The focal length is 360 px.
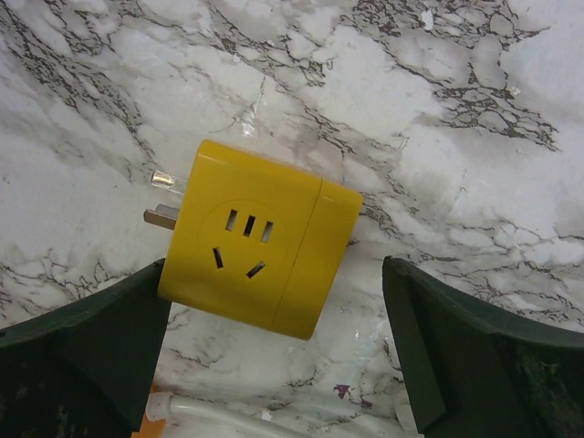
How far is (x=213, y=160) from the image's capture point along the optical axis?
117 mm

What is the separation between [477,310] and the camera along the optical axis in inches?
3.48

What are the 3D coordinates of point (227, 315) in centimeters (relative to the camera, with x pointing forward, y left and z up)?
(13.0, 2.4, -3.4)

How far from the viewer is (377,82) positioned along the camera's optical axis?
0.17 m

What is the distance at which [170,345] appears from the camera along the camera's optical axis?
193 mm

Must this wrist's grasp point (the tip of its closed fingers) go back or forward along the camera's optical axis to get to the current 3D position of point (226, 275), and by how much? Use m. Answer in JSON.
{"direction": "back", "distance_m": 0.024}

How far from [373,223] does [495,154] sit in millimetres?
70

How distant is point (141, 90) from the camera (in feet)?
0.55

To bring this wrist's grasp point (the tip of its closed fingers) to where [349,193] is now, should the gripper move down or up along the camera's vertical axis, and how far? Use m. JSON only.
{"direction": "up", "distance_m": 0.029}

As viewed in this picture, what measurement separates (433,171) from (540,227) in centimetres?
6.7

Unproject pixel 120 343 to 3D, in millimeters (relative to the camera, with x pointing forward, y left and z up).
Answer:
(101, 50, -35)

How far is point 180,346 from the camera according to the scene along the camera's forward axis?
0.19m

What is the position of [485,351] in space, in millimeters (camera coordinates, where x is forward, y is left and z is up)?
(72, -39, -26)

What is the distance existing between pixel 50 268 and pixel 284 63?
15.8 cm

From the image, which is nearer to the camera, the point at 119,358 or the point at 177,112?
the point at 119,358

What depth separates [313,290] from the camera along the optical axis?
0.424 feet

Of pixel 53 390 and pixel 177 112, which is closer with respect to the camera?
pixel 53 390

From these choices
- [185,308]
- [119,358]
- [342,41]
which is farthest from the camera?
[185,308]

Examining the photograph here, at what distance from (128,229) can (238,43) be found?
10.6 cm

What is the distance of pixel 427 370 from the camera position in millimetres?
103

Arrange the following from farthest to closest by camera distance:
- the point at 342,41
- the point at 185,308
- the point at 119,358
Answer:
the point at 185,308
the point at 342,41
the point at 119,358

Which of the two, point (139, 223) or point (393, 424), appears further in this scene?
point (393, 424)

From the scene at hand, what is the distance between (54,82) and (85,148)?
0.03m

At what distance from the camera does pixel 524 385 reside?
0.198ft

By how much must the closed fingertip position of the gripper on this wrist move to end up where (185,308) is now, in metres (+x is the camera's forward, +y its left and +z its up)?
(0.041, 0.052, -0.027)

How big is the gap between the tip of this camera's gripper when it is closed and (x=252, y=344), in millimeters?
68

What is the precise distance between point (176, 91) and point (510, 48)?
0.530 ft
